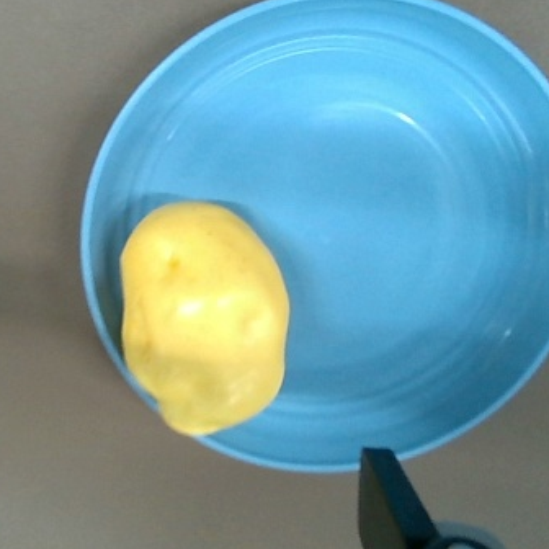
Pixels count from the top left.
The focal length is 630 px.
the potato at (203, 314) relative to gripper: Right 0.01 m, then up 0.02 m, then forward 0.06 m.
